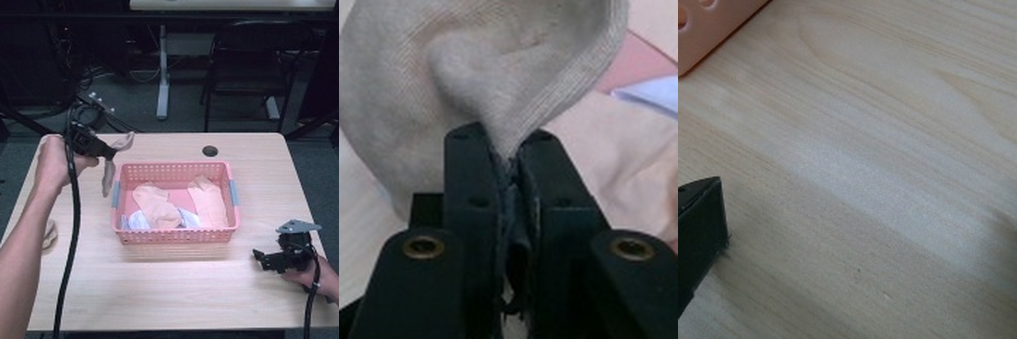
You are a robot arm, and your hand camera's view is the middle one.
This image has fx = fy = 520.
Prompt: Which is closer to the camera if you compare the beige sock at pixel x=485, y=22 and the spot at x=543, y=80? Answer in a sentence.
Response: The nearer one is the spot at x=543, y=80.

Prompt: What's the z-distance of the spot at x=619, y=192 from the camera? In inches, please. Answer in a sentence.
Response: That's 12.8 inches.

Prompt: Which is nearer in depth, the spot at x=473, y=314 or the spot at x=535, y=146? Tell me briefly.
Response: The spot at x=473, y=314.

